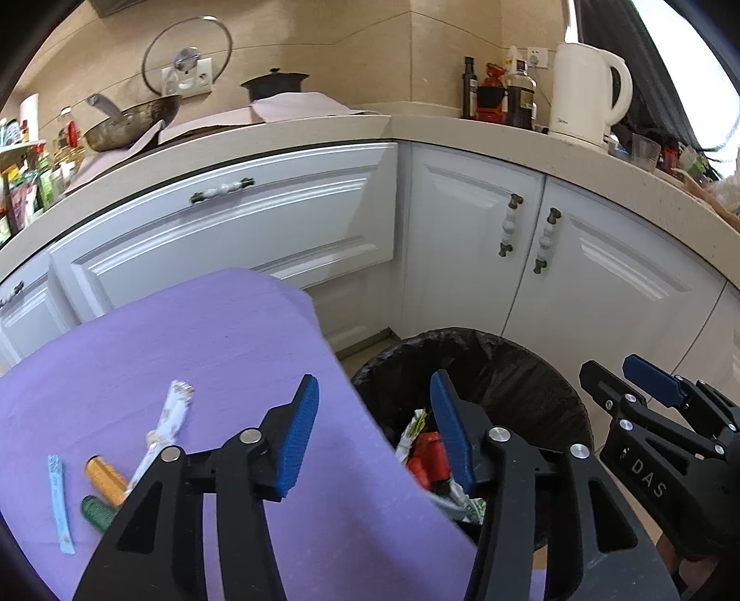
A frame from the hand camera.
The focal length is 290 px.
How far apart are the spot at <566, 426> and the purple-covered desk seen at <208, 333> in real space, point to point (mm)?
381 mm.

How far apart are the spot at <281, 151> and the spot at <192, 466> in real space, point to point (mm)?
550 mm.

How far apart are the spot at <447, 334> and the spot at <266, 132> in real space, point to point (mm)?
471 mm.

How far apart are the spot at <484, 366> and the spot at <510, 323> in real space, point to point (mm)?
240 mm.

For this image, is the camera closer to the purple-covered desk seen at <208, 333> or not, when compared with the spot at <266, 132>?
Yes.

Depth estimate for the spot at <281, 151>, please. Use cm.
46.6 cm.

